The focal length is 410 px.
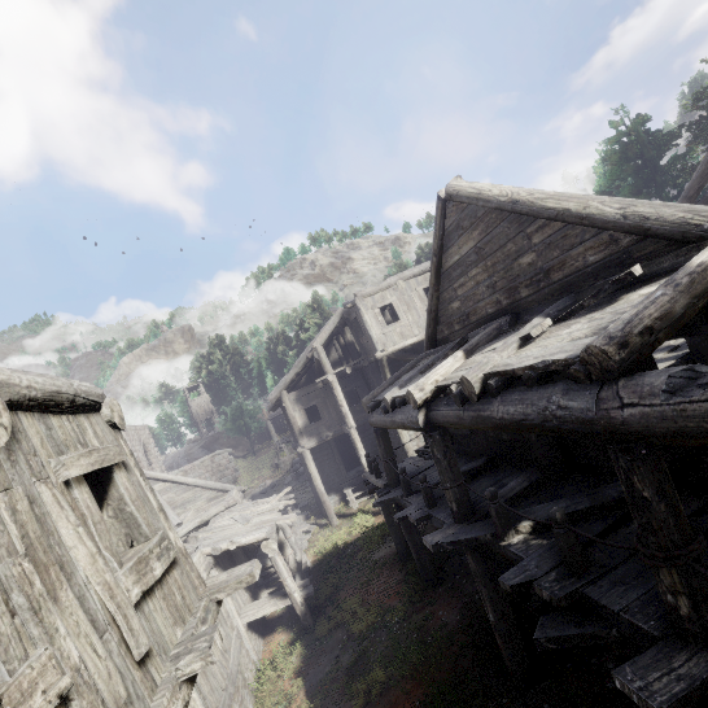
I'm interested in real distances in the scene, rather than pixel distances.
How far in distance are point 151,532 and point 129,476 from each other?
73 cm

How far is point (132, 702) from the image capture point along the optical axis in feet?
9.45

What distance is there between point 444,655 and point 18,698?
917 cm

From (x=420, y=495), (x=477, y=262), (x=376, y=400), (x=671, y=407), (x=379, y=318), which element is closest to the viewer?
(x=671, y=407)

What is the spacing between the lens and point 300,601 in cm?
1410

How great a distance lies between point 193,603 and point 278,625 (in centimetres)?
1307

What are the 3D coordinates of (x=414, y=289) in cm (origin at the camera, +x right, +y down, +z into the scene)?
(286, -300, 1990)

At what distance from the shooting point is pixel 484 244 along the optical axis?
8.37 meters

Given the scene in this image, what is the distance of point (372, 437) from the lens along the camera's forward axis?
2530cm

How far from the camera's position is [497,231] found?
7.87 m

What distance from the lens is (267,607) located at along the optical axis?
14.2 metres

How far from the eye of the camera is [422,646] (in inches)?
361

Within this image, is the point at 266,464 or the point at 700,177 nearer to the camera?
the point at 700,177

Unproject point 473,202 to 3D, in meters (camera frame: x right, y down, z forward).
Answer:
(2.29, -2.86, 8.11)

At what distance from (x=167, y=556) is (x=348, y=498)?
65.6 ft

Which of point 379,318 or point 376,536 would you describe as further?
point 379,318

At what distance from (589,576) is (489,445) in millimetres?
5502

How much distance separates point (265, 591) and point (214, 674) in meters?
7.31

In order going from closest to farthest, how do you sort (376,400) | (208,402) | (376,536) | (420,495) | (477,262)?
(477,262), (420,495), (376,400), (376,536), (208,402)

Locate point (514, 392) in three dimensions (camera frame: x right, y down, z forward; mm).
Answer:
(2046, 497, 5289)

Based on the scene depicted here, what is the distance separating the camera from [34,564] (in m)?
2.67

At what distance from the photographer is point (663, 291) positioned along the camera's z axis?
4143 mm
